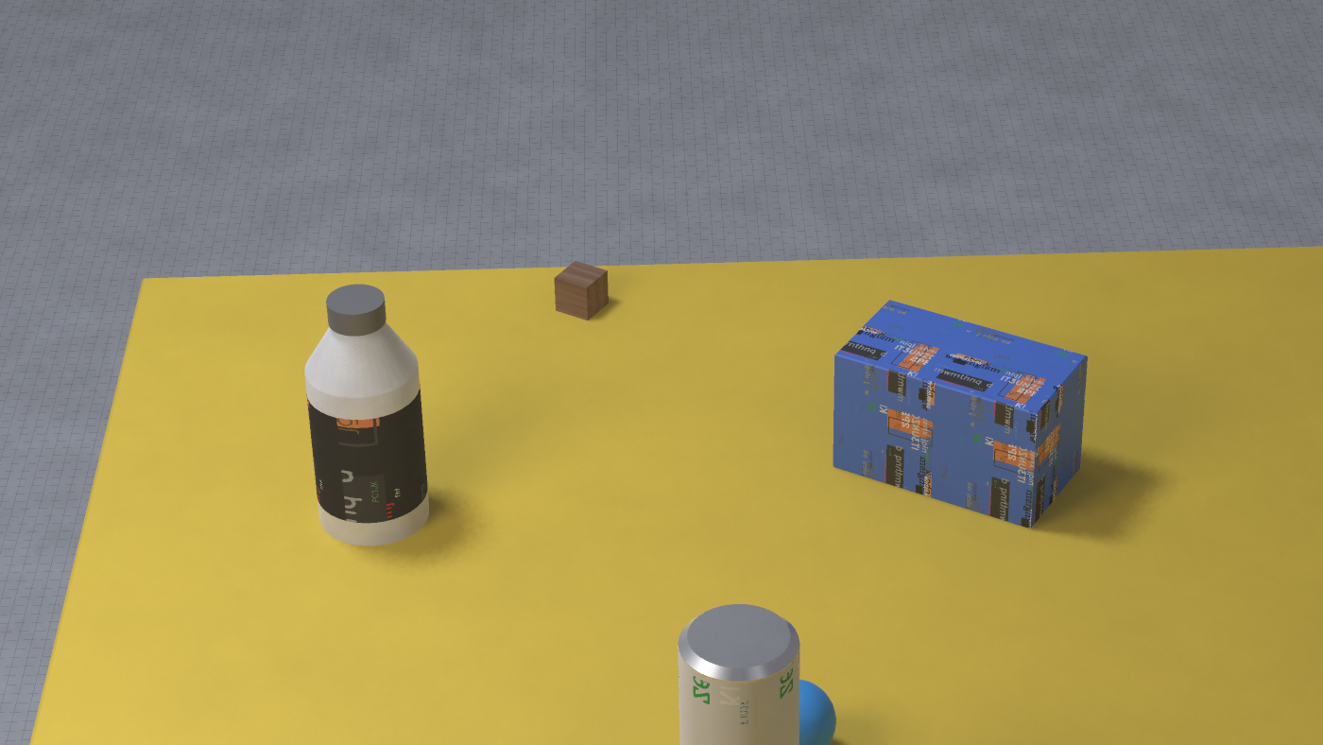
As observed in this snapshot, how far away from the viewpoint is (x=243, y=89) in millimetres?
3380

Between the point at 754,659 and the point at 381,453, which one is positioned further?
the point at 381,453

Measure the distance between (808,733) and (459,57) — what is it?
211.9 centimetres

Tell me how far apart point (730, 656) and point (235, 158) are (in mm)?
2051

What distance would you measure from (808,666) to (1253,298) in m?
0.440

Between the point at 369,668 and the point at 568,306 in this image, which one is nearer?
the point at 369,668

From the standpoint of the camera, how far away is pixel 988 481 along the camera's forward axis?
1584 mm

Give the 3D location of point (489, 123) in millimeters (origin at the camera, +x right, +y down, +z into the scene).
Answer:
(-191, -275, 3301)

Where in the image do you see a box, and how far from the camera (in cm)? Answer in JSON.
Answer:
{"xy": [959, 412], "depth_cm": 157.1}

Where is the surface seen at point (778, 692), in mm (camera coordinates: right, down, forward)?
(50, 138, 1289)

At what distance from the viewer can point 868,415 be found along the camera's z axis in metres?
1.605

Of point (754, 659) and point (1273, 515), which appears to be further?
point (1273, 515)

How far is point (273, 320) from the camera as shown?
1775mm

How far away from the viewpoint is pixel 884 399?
159.4cm

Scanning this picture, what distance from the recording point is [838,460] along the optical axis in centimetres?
163.2

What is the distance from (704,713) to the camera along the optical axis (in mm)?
1294

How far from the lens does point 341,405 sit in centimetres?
153.7

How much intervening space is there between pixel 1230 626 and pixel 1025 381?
0.167 meters
